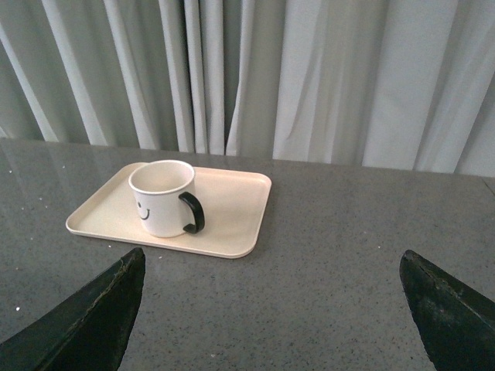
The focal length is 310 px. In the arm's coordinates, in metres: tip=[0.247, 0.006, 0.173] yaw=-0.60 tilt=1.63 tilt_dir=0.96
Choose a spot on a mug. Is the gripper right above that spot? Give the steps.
Mug: pixel (162, 185)
Going straight down, the gripper lands: below the image
Gap right in the image: about -0.146 m
Gap up in the image: about 0.363 m
Image right, in the arm's axes = (cos(yaw), sin(yaw)) = (cos(-0.60), sin(-0.60)) = (0.825, -0.565)
Image up, in the arm's axes = (-sin(yaw), cos(yaw)) = (0.565, 0.825)
Move = gap right * image right + gap up * image up = -0.146 * (0.825, -0.565) + 0.363 * (0.565, 0.825) = (0.085, 0.382) m
New position = tip + move = (0.247, 0.006) + (0.085, 0.382) = (0.332, 0.388) m
Distance to move = sqrt(0.085^2 + 0.382^2) = 0.391 m
Lined up (within 0.02 m)? 0.391 >= 0.02, so no
